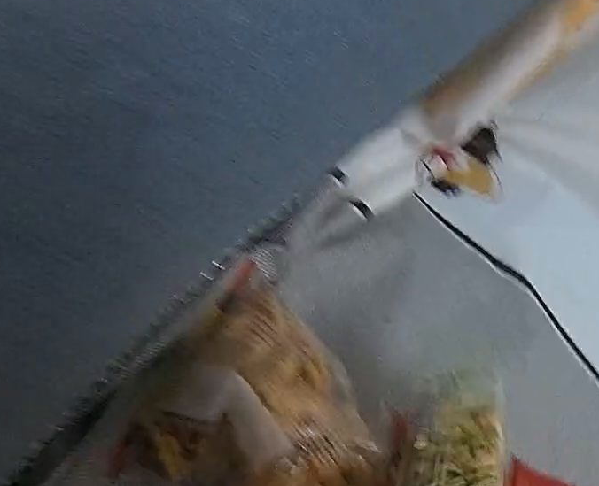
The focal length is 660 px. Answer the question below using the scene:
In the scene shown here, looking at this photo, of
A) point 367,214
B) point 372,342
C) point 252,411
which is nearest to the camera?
point 252,411

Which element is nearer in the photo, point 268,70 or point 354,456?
point 268,70

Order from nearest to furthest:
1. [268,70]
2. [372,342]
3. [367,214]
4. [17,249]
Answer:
[17,249]
[268,70]
[372,342]
[367,214]

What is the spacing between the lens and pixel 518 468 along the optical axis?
247 mm

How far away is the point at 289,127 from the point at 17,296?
0.071m

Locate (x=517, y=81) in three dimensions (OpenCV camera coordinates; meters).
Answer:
(0.096, -0.076, 0.285)

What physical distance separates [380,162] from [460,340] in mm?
88

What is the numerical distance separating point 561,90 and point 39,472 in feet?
1.124

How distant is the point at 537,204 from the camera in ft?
1.166

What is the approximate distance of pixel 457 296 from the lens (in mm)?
288

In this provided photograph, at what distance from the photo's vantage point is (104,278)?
106mm

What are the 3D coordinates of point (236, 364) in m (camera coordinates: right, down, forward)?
(-0.018, 0.033, 0.179)

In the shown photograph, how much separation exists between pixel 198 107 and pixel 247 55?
0.047ft

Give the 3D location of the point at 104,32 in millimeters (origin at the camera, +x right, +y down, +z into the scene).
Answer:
(-28, -29, 85)

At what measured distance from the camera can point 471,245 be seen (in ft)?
1.020

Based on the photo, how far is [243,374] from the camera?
0.176 meters

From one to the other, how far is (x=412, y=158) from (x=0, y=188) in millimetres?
257

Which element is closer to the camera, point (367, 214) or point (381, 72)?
point (381, 72)

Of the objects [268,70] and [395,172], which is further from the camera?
[395,172]

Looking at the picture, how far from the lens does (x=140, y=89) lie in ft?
0.310

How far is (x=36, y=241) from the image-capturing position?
8.7 centimetres

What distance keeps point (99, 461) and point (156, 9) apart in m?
0.140

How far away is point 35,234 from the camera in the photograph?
0.283 feet
